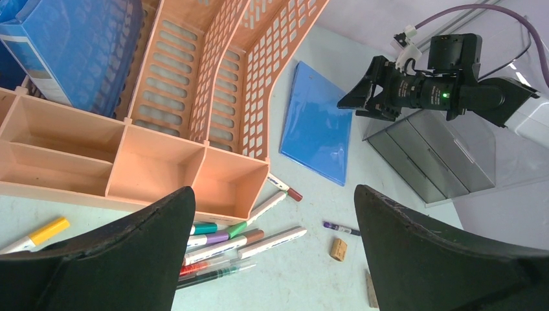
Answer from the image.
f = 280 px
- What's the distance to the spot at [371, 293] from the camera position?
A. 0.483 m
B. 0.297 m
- A
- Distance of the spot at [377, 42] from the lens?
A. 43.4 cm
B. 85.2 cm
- B
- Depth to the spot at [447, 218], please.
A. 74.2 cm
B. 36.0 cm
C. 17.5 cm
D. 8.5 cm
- A
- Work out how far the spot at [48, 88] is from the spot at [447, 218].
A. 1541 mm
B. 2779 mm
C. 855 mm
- C
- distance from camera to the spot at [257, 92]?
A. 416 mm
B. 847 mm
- A
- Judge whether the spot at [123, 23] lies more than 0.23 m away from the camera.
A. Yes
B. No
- A
